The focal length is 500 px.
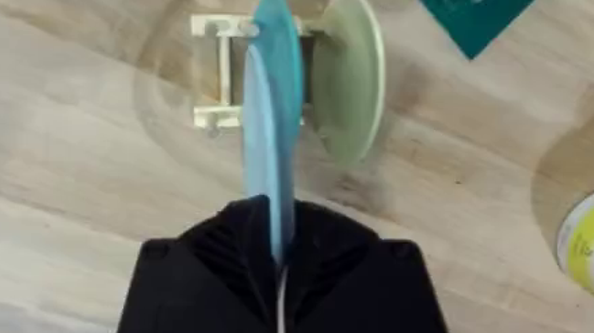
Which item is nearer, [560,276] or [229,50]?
[229,50]

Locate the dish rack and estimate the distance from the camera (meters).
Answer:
(223, 69), 0.374 meters

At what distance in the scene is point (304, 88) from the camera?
39.4cm

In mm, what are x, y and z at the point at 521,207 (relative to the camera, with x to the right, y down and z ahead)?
(208, 39, 470)

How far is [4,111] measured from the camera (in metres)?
0.364

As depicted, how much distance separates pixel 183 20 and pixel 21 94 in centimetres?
13.3

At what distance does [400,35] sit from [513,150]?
0.495 ft

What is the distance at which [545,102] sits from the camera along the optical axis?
17.38 inches

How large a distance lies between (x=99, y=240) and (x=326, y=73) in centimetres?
23.1

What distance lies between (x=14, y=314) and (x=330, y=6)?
14.31 inches

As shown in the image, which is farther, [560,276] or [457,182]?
[560,276]

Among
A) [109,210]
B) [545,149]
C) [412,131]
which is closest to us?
[109,210]

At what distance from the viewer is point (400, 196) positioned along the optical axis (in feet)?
1.458

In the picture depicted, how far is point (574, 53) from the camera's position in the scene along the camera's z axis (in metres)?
0.432

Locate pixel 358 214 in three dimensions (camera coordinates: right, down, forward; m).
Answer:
(0.054, 0.043, 0.442)

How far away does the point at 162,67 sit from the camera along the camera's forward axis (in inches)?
14.76

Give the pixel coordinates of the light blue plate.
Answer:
(259, 131)

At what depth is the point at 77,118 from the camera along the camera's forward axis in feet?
1.231

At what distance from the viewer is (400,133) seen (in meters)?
0.426
